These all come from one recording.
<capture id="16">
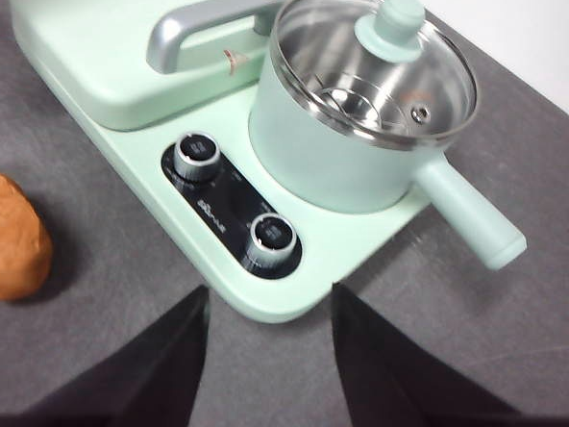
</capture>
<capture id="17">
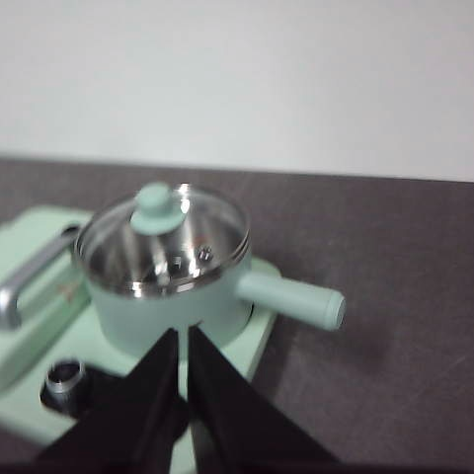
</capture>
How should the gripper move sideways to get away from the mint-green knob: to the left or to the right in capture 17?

right

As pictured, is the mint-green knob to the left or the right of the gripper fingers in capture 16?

right

